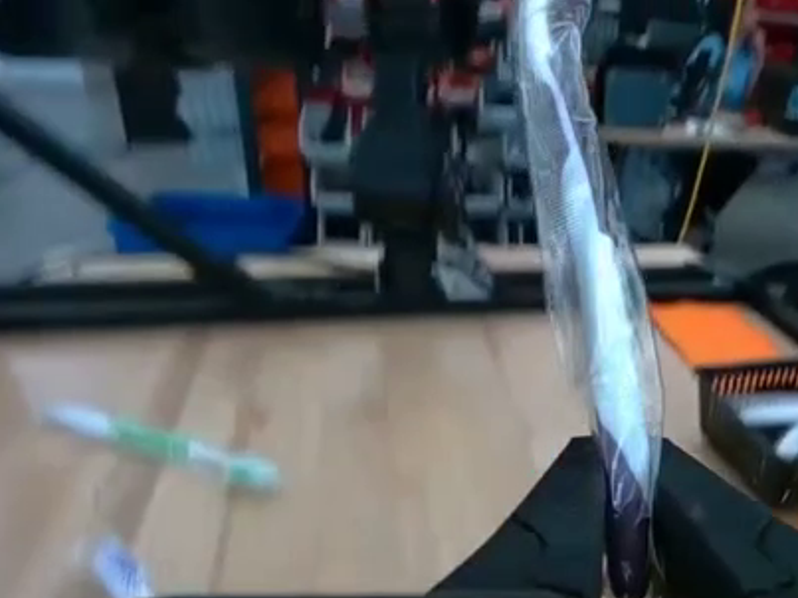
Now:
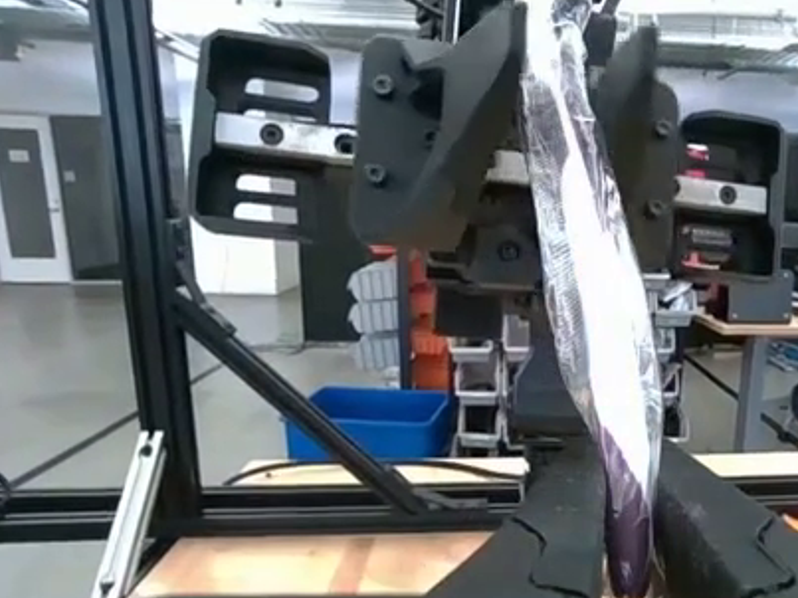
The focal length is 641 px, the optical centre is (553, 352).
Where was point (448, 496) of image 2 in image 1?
[294, 286]
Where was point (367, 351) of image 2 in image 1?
[205, 153]
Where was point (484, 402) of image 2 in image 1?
[345, 209]
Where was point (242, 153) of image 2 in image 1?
out of view
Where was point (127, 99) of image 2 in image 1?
out of view
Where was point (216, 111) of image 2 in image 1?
moved
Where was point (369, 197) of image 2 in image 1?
out of view
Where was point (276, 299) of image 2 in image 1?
[82, 89]
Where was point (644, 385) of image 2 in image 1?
moved
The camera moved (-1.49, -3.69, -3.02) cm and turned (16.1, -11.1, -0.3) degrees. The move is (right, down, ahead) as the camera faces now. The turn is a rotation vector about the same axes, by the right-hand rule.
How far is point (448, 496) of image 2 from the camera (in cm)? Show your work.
Same point in image 1: (294, 286)
Lens distortion: small
Without the rotation = (294, 286) rotated by (-16.1, 11.1, 0.3) degrees = (428, 466)
Shift in y = 466 - 496 = -30 px
Pixels from centre = 466 - 352 = 114 px
Depth = (focal length * move down - pixels from centre * move ahead) / shift = (641 * (-3.69) - 114 * (-3.02)) / (-30) = (-2365.29 - (-344.28)) / (-30) = -2021.01 / (-30) = 67.4 cm
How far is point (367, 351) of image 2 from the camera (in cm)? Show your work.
Same point in image 1: (205, 153)
Lens distortion: small
Without the rotation = (205, 153) rotated by (-16.1, 11.1, 0.3) degrees = (364, 346)
Shift in y = 346 - 351 = -5 px, too small to triangulate
Depth ≈ 263.6 cm
